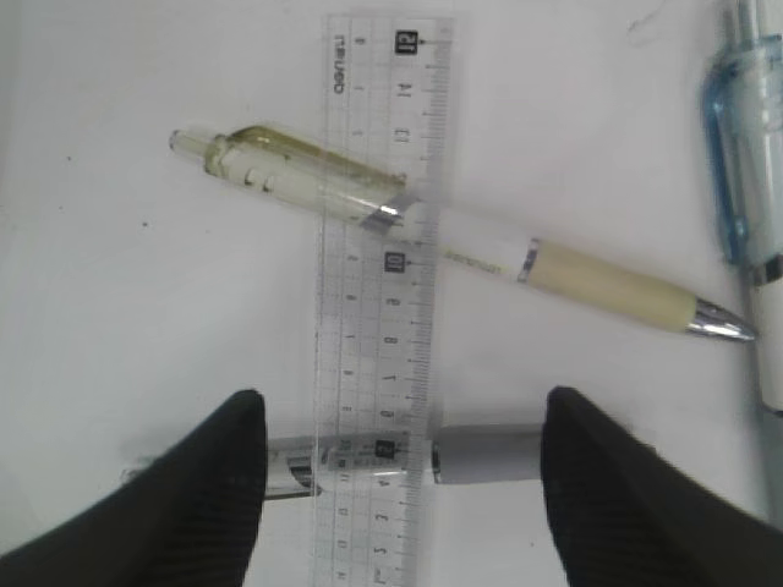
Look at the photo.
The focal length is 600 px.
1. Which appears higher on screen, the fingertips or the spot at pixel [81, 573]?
The fingertips
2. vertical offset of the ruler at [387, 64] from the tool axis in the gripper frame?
6.8 cm up
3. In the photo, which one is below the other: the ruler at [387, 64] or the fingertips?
The fingertips
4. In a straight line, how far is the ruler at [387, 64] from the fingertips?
About 8.7 cm
